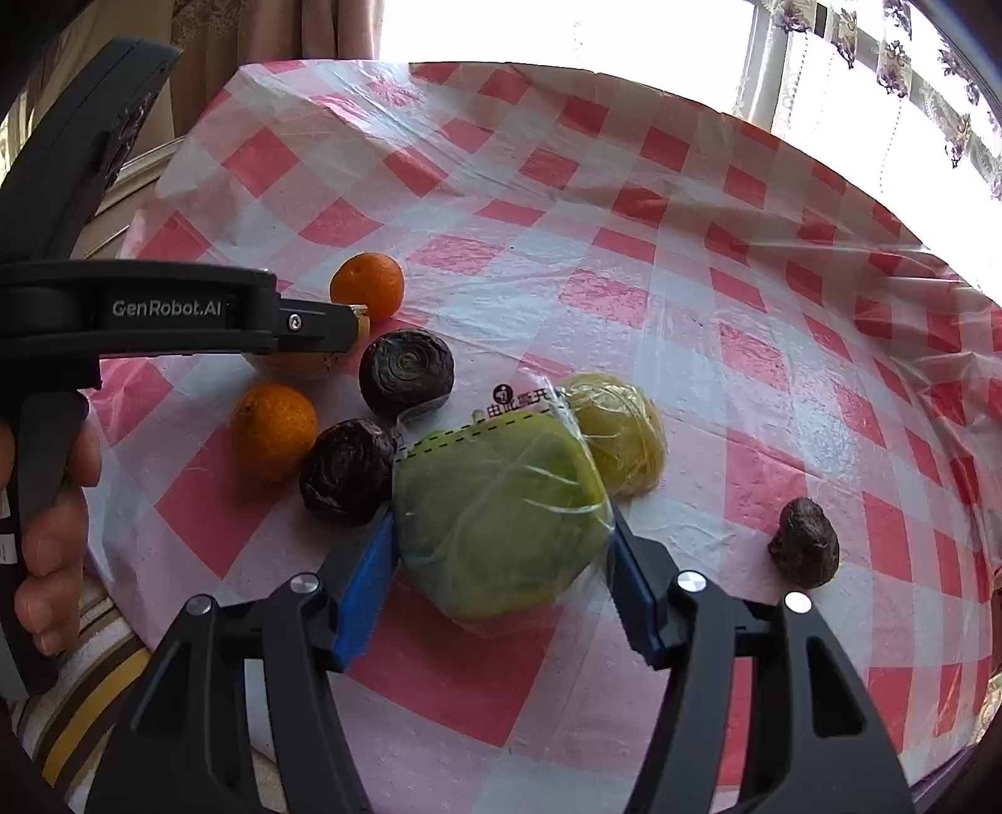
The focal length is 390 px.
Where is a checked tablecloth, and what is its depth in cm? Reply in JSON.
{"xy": [626, 263], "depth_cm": 28.8}
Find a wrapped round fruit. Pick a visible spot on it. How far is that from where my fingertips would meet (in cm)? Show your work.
Where the fingertips would meet: at (502, 518), depth ≈ 12.9 cm
Wrapped round fruit: at (617, 432), depth ≈ 13.4 cm
Ahead = object depth − fingertip depth = 13.4 − 12.9 = 0.5 cm
Right of the fingertips ≈ 4.1 cm
Down from the fingertips ≈ -2.9 cm
Total distance = √(ahead² + right² + down²) = √(0.5² + 4.1² + (-2.9)²) = 5.0 cm
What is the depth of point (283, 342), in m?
0.112
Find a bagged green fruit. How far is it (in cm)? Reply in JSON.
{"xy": [501, 520], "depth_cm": 9.9}
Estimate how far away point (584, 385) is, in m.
0.149
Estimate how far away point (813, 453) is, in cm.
17.1
